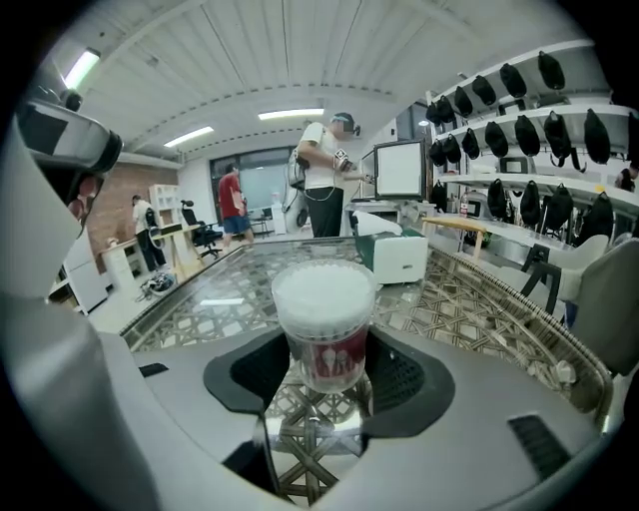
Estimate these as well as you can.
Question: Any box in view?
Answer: yes

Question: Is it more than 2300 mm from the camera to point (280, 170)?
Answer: yes

